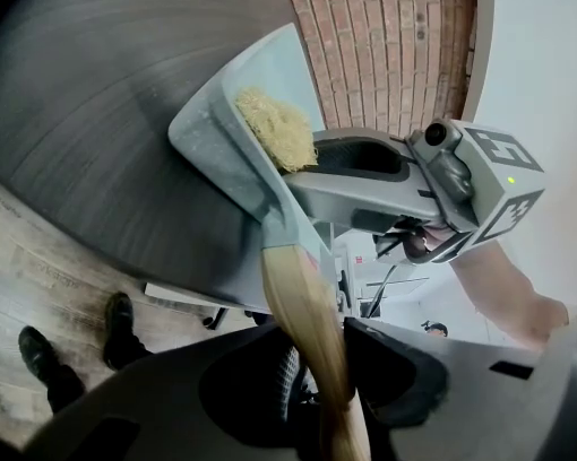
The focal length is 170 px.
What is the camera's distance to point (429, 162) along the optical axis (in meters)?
0.09

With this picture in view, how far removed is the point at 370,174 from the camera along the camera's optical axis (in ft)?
0.29

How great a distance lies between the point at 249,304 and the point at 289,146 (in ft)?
0.28

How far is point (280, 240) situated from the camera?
0.08 metres

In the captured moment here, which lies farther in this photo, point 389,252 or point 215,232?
point 389,252

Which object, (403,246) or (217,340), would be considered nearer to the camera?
(217,340)

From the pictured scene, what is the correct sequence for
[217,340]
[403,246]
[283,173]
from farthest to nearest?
[403,246] > [283,173] > [217,340]

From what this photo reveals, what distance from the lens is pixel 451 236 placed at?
0.263ft

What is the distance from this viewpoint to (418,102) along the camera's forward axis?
0.52 m

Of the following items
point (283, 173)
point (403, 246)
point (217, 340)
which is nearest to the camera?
point (217, 340)

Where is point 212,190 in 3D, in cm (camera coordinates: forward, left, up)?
(7.7, 3.6, 1.9)

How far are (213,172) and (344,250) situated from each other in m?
1.32

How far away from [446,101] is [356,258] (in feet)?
4.26

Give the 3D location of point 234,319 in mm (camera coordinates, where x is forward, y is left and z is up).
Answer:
(1101, 389, -608)

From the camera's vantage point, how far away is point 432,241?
0.316 ft

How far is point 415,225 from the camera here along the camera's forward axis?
104 mm

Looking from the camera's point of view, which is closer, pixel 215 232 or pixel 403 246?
pixel 215 232

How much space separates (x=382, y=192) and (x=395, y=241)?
0.08 meters

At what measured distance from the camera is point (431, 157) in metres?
0.09

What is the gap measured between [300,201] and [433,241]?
100mm

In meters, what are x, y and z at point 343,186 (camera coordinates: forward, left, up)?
(0.083, -0.028, 0.023)

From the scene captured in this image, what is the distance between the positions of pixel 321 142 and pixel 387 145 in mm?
54

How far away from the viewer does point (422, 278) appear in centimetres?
176.1
